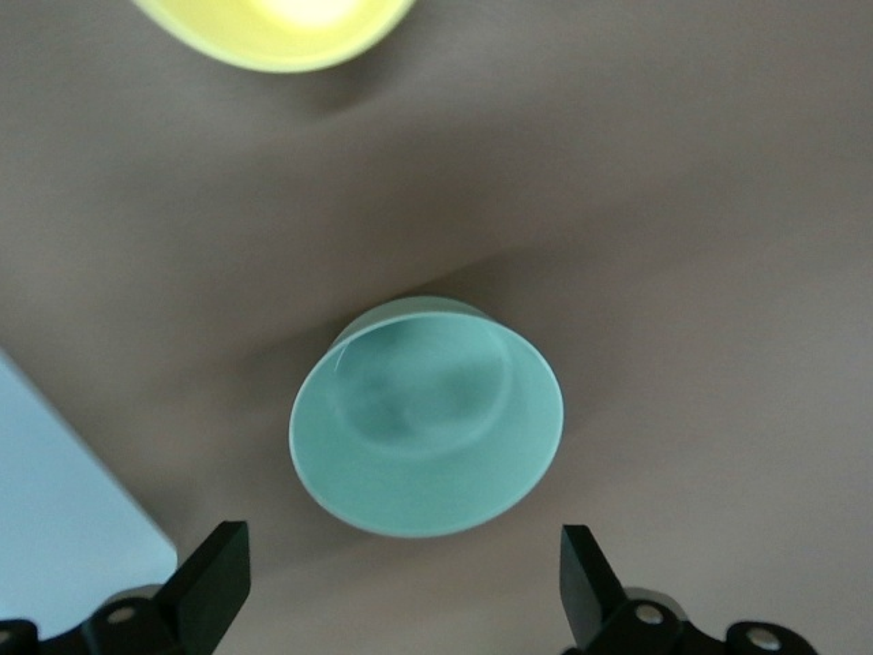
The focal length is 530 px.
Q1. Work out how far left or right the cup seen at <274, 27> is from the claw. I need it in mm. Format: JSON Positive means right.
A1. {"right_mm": -48}

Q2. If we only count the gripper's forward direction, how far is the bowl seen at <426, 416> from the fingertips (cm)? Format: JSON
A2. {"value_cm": 12.0}

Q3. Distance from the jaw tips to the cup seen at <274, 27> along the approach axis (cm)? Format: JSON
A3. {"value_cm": 3.5}

